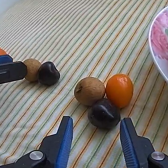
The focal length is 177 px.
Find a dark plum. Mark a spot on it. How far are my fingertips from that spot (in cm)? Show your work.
Where the fingertips would meet: at (96, 126), depth ≈ 12.9 cm
Dark plum: at (104, 113), depth ≈ 13.2 cm
Forward = object depth − fingertip depth = 13.2 − 12.9 = 0.3 cm
Right of the fingertips ≈ 0.6 cm
Down from the fingertips ≈ -1.0 cm
Total distance = √(forward² + right² + down²) = √(0.3² + 0.6² + (-1.0)²) = 1.2 cm
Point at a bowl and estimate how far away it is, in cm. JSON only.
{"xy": [162, 40], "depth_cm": 15.7}
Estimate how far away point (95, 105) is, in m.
0.137
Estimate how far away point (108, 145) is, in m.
0.131
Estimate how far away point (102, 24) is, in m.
0.241
